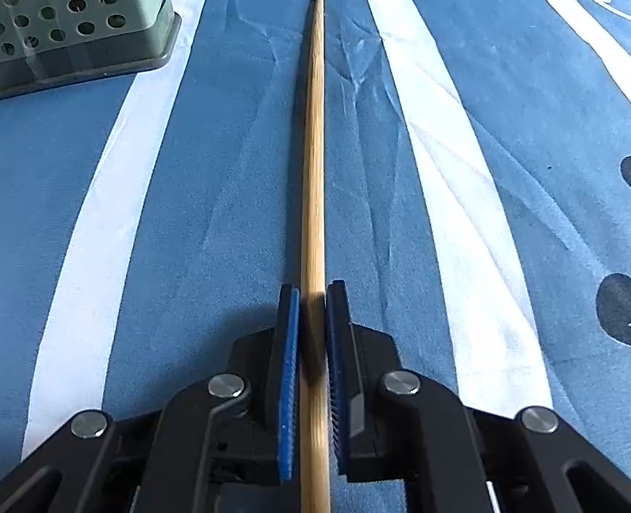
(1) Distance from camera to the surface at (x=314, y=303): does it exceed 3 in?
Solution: Yes.
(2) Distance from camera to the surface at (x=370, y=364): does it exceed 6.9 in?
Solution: No.
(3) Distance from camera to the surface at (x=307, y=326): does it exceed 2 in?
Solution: Yes.
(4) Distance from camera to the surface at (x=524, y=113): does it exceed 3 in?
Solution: Yes.
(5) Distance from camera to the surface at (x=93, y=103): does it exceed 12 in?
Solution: No.
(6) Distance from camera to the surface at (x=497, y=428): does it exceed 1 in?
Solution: Yes.
